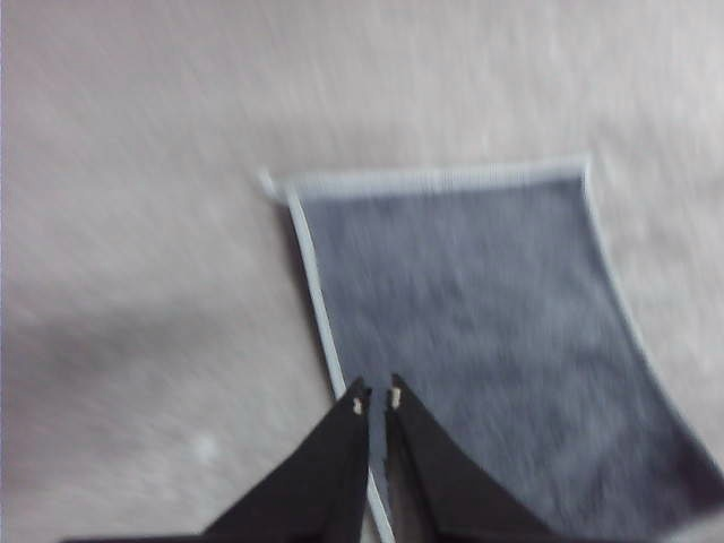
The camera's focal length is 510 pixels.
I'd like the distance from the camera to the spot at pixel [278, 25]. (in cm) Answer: 30.3 cm
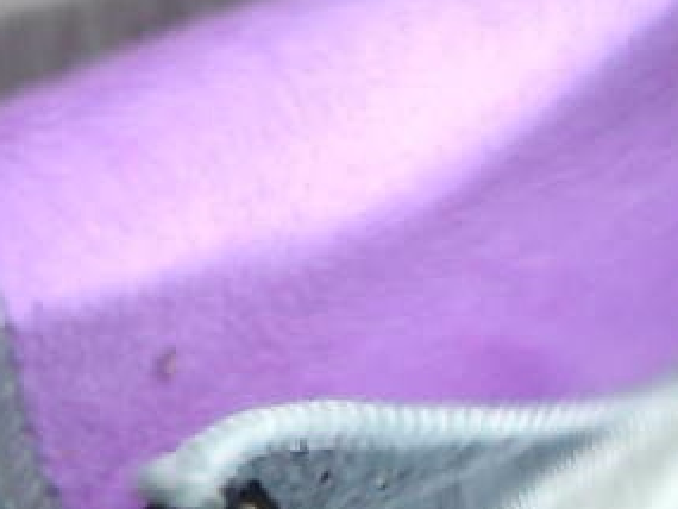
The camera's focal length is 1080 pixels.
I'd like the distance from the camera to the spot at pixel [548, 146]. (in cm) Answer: 22.3 cm
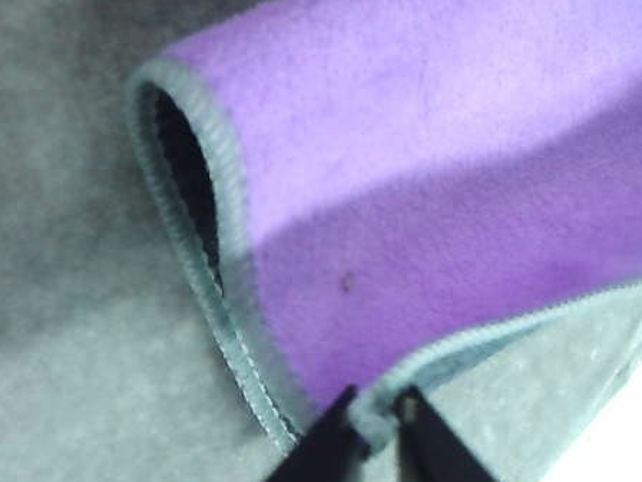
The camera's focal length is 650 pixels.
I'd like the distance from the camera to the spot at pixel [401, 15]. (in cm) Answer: 13.3 cm
